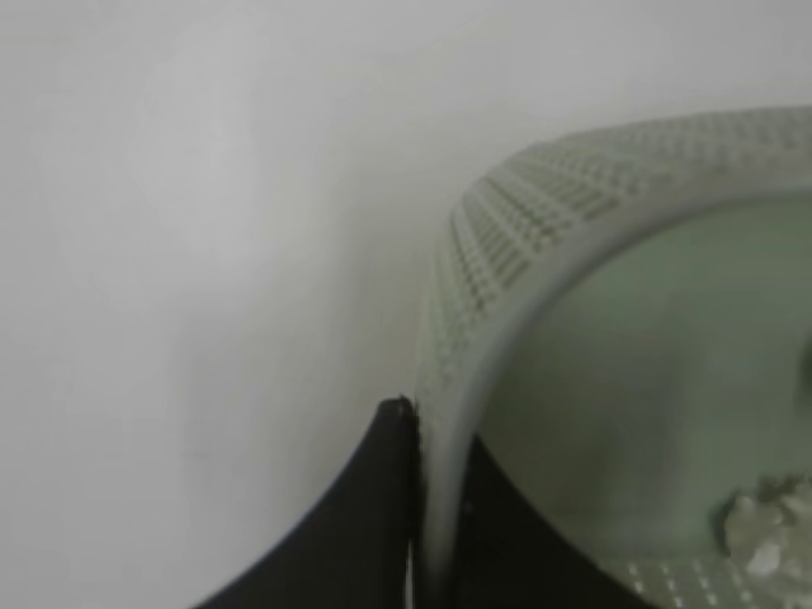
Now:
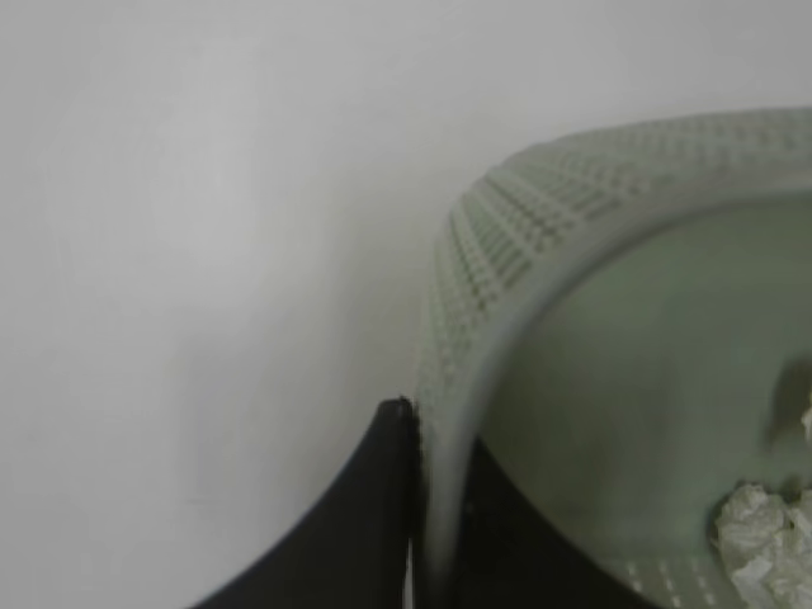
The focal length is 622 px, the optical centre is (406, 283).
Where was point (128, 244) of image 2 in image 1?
[122, 195]
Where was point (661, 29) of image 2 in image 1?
out of view
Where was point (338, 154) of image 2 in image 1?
[338, 104]
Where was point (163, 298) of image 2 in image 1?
[158, 253]
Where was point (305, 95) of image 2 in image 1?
[304, 41]
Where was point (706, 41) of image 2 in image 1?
out of view
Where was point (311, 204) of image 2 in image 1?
[310, 157]
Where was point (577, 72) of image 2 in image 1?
[589, 21]
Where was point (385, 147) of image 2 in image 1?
[387, 98]
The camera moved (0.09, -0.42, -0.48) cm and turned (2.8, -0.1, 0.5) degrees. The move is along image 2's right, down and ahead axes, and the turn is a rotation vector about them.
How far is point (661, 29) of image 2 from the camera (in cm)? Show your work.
In image 1: out of view, so can't triangulate
Depth by eye: about 21.4 cm
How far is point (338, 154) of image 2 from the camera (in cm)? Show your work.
In image 1: (338, 104)
Lens distortion: small
With the camera's turn undone = (338, 104) rotated by (-2.8, 0.1, -0.5) degrees = (339, 137)
Disparity in y = 137 - 154 = -17 px
Pixels from centre = 137 - 283 = -146 px
Depth = (focal length * move down - pixels from centre * move ahead) / disparity = (622 * (-0.42) - (-146) * (-0.48)) / (-17) = (-261.24 - 70.08) / (-17) = -331.32 / (-17) = 19.5 cm
